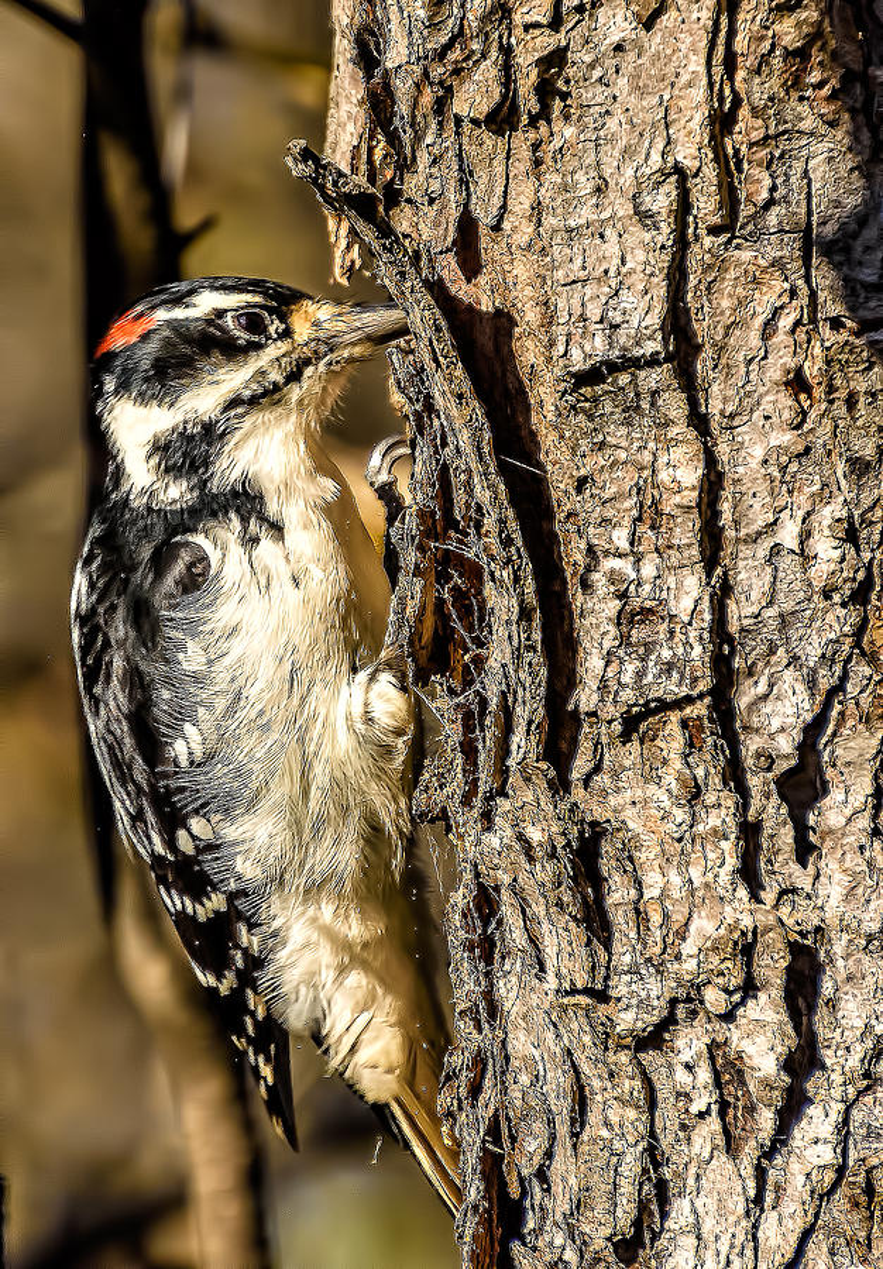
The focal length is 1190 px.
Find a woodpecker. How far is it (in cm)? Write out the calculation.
Position in the image: (263, 687)
Edge pixels: (185, 285), (453, 1209)
Span in pixels = sqrt((453 - 185)**2 + (1209 - 285)**2) = 962 px
Physical span ~ 19.0 cm
Distance from the camera = focal length * physical span / span in pixels = 1190 * 19.0 / 962 = 23.5 cm
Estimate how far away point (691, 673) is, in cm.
15.6
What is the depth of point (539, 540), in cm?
16.7
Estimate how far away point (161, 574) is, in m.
0.23
